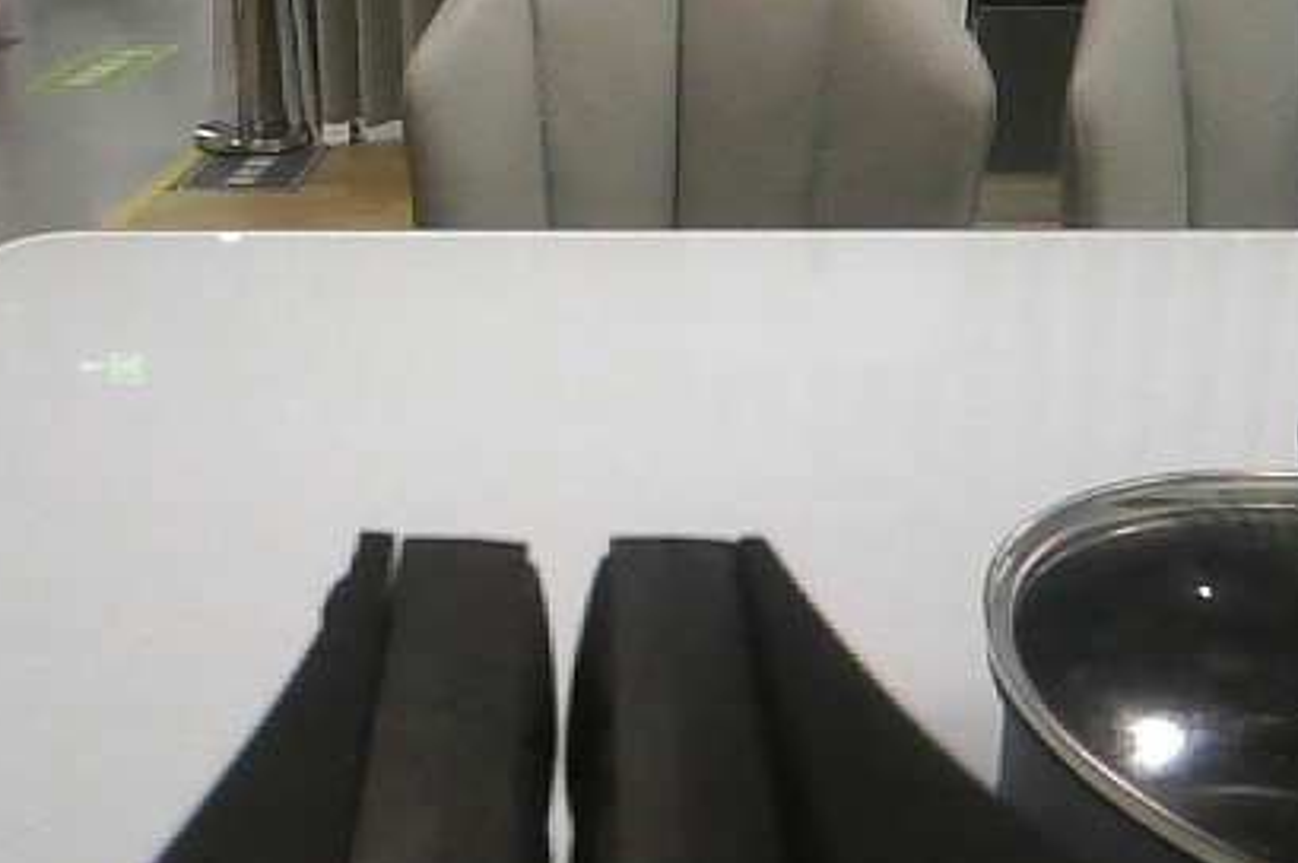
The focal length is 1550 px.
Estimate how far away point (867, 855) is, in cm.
7.8
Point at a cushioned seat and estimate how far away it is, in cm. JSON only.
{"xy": [680, 46], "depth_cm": 134.7}
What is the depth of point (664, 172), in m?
1.355
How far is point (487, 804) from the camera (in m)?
0.086
